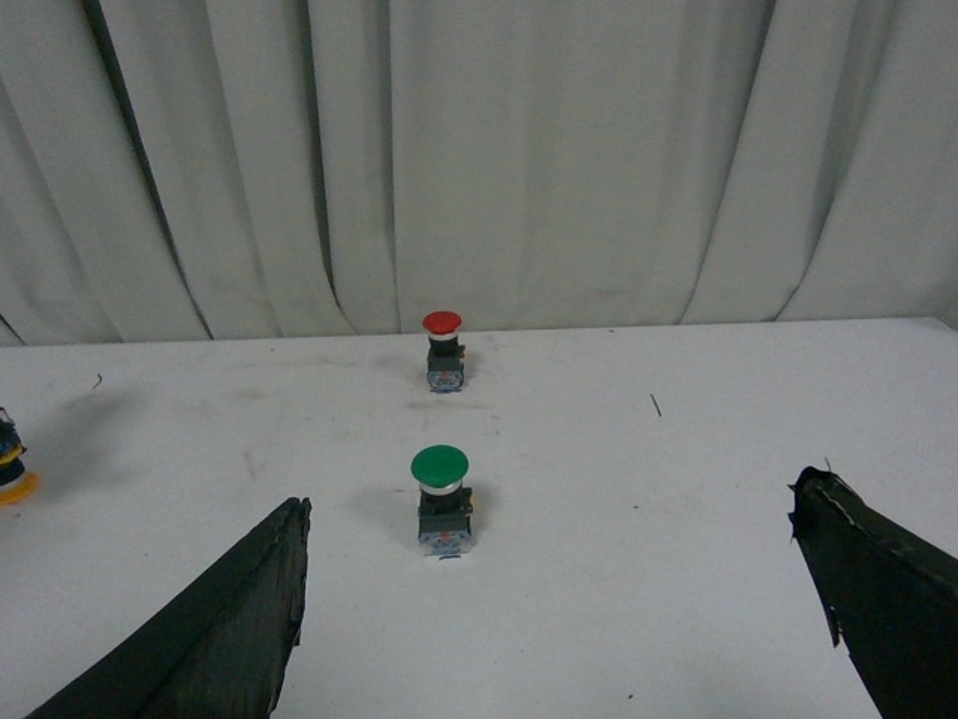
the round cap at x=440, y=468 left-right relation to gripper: Left
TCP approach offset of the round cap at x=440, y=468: 0.230 metres
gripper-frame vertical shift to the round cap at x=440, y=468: Down by 0.184 metres
